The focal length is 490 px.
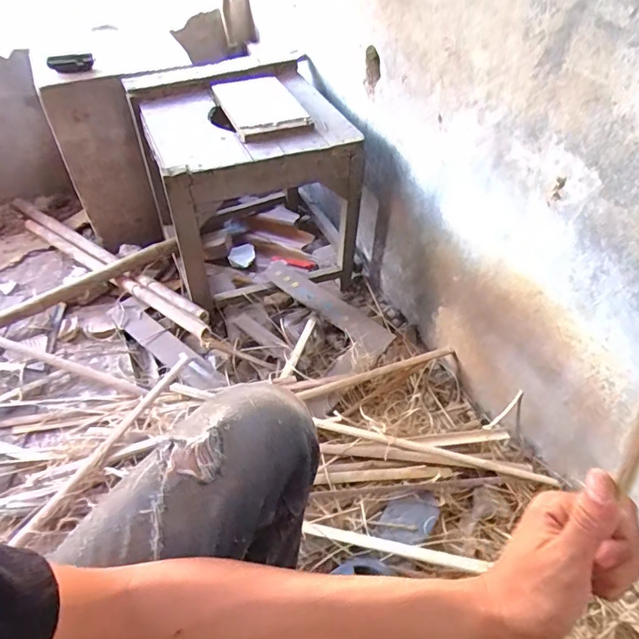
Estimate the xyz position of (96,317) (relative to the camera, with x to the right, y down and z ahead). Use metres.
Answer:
(-0.567, -0.004, 1.244)

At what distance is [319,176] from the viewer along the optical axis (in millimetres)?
1070

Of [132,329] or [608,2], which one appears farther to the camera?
[132,329]

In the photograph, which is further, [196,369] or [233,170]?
[196,369]

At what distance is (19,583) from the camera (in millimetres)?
285

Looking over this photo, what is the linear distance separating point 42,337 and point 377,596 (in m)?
1.15

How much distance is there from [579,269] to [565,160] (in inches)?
6.13

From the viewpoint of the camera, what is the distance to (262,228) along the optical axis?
5.037 ft

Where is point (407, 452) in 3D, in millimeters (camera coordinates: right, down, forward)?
(163, 248, 912)

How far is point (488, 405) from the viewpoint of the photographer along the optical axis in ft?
3.44

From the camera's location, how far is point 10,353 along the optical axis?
1.12m

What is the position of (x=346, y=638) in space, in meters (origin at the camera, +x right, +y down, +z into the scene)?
(0.018, 0.208, 0.319)

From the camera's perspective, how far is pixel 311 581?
0.34 metres

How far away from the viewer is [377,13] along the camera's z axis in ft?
3.06

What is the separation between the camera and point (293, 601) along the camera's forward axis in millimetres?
330

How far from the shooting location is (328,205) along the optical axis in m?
1.48

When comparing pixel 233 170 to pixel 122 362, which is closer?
pixel 233 170

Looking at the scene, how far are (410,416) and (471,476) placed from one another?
0.560ft

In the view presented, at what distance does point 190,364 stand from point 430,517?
58.3 cm

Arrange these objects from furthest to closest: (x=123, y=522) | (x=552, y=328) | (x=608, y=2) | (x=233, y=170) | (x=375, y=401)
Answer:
(x=375, y=401) > (x=233, y=170) > (x=552, y=328) > (x=608, y=2) > (x=123, y=522)

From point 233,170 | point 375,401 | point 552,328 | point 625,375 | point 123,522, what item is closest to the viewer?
point 123,522

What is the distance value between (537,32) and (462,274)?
0.43 m

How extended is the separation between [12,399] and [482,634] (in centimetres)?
108.1
